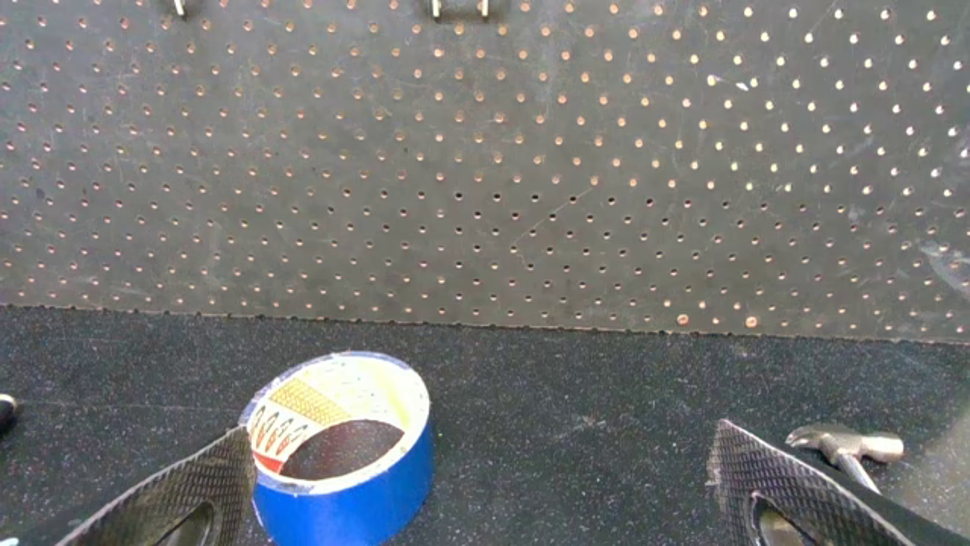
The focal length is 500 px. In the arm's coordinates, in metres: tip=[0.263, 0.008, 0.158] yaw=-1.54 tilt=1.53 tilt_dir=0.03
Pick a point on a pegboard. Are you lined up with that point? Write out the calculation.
Pegboard: pixel (669, 166)
Where the gripper would land if lowered straight down: below the image
Offset right in the image ≈ 0.114 m
Offset up in the image ≈ 0.241 m
Image right, in the arm's axes = (cos(yaw), sin(yaw)) = (cos(-1.54), sin(-1.54)) = (0.031, -1.000)
Image up, in the arm's axes = (-sin(yaw), cos(yaw)) = (1.000, 0.031)
Move = offset right * image right + offset up * image up = 0.114 * (0.031, -1.000) + 0.241 * (1.000, 0.031) = (0.245, -0.107) m
Target = tip + move = (0.263, 0.008) + (0.245, -0.107) = (0.508, -0.099) m
Distance to move = sqrt(0.245^2 + (-0.107)^2) = 0.267 m
Lined up (within 0.02 m)? 0.267 >= 0.02, so no
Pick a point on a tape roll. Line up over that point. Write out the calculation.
Tape roll: pixel (335, 419)
Where the gripper would land if lowered straight down: below the image
Offset right in the image ≈ -0.087 m
Offset up in the image ≈ 0.137 m
Image right, in the arm's axes = (cos(yaw), sin(yaw)) = (cos(-1.54), sin(-1.54)) = (0.031, -1.000)
Image up, in the arm's axes = (-sin(yaw), cos(yaw)) = (1.000, 0.031)
Move = offset right * image right + offset up * image up = -0.087 * (0.031, -1.000) + 0.137 * (1.000, 0.031) = (0.134, 0.091) m
Target = tip + move = (0.263, 0.008) + (0.134, 0.091) = (0.397, 0.099) m
Distance to move = sqrt(0.134^2 + 0.091^2) = 0.162 m
Already lined up (within 0.02 m)? 0.162 >= 0.02, so no
